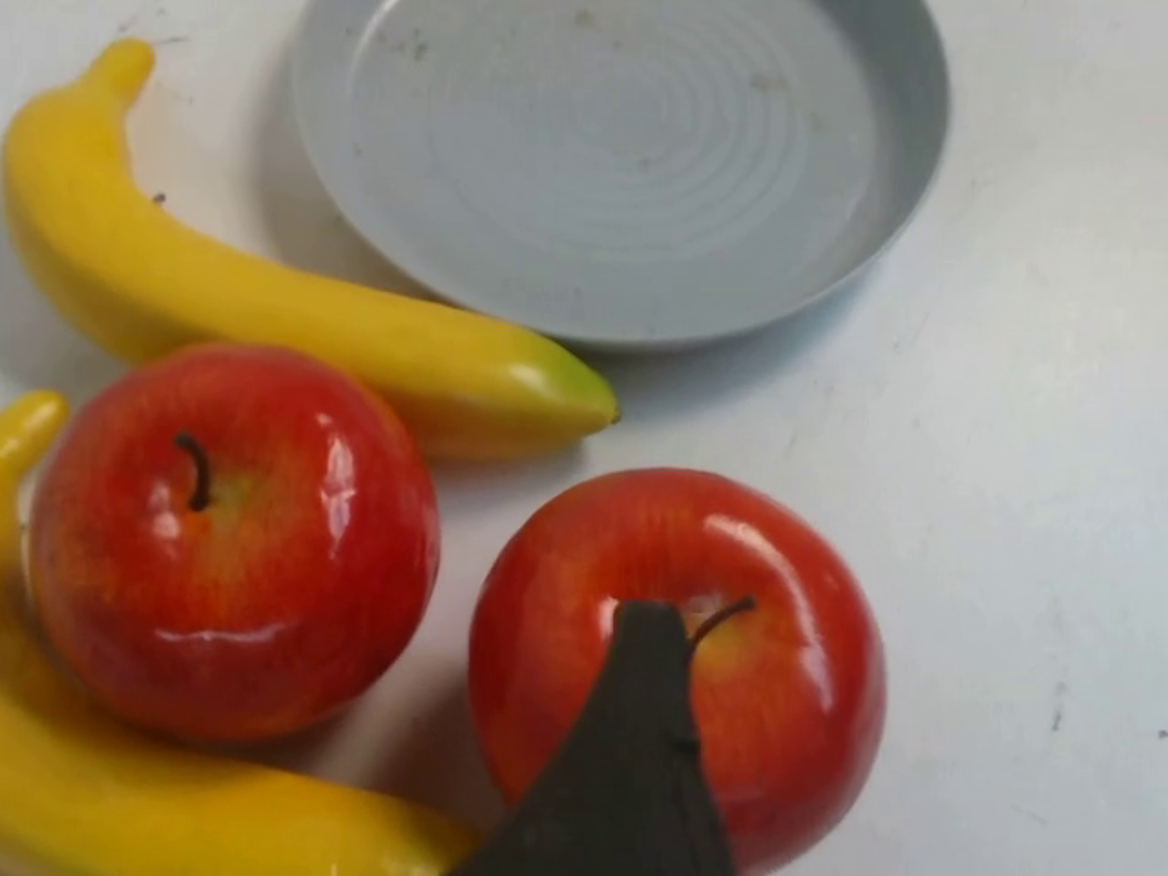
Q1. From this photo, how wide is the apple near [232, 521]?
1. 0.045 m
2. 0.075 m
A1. 2. 0.075 m

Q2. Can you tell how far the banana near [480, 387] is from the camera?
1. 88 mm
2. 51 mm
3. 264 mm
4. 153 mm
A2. 3. 264 mm

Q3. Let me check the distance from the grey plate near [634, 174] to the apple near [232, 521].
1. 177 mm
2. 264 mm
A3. 1. 177 mm

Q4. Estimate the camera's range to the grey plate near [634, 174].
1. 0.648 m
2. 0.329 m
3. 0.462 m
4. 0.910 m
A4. 2. 0.329 m

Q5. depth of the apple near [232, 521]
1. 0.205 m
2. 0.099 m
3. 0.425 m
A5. 1. 0.205 m

